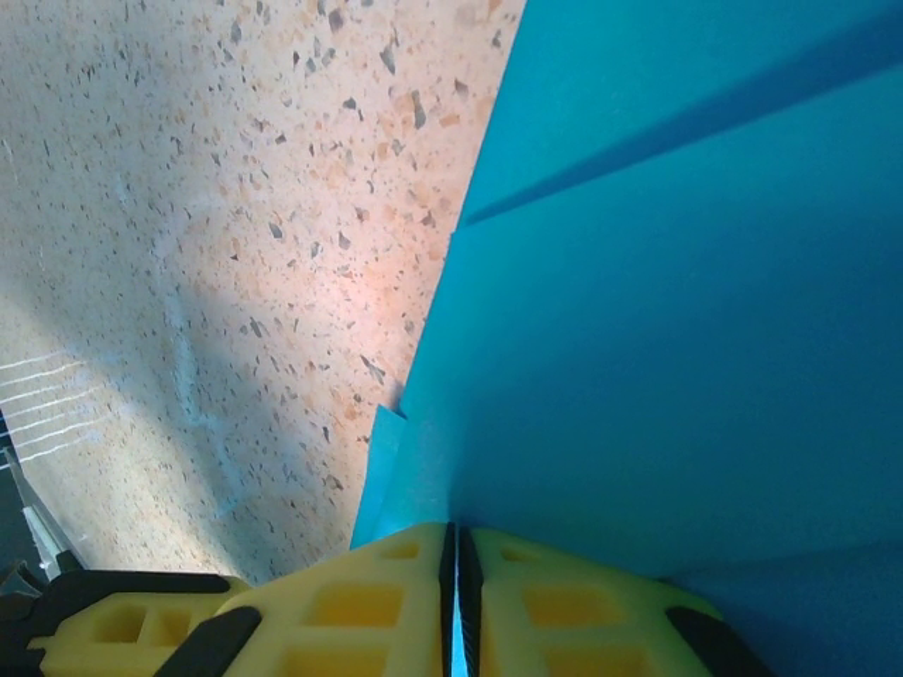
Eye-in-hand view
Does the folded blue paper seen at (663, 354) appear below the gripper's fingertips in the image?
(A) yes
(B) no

B

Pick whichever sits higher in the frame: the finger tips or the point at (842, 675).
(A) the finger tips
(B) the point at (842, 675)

A

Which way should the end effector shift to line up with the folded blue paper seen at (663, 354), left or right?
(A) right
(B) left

A

